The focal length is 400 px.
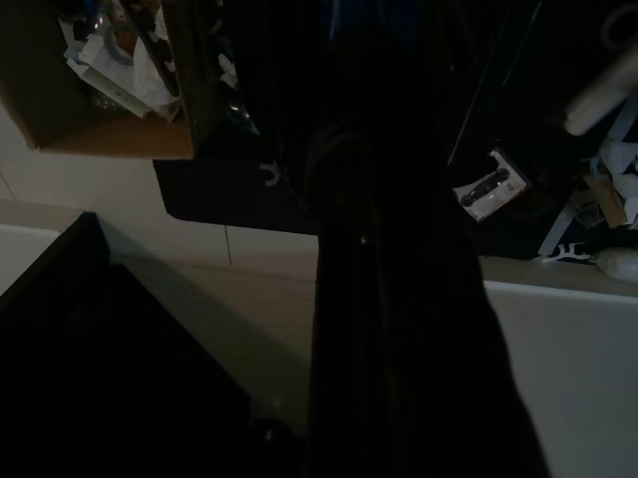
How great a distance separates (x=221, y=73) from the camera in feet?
1.777

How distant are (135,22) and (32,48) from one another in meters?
0.145

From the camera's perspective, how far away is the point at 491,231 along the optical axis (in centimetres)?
71.7

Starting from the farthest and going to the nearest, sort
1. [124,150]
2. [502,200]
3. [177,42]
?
[502,200]
[124,150]
[177,42]

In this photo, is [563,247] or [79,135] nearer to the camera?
[79,135]

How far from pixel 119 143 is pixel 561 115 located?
25.40 inches

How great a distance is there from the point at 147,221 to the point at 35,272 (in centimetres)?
20.4

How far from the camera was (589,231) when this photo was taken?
0.712 meters

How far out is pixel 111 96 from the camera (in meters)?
0.524

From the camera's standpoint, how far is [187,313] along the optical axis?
91.9 centimetres

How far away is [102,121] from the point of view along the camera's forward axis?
1.873 feet

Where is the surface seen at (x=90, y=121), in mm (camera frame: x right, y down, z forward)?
(-349, -184, 570)

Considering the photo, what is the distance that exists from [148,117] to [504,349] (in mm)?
635

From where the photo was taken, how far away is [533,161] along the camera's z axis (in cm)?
63.3

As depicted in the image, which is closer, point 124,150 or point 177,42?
point 177,42

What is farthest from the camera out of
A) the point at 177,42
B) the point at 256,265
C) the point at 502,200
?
the point at 256,265

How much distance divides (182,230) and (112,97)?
0.299 meters

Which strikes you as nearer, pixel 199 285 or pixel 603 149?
pixel 603 149

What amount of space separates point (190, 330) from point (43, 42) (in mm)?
662

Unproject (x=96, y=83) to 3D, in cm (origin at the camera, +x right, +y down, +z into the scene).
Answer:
(-30.3, -21.5, 50.7)

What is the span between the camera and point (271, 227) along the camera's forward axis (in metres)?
0.748

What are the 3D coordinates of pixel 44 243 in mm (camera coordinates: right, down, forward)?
(-520, -3, 709)

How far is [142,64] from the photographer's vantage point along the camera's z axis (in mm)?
478
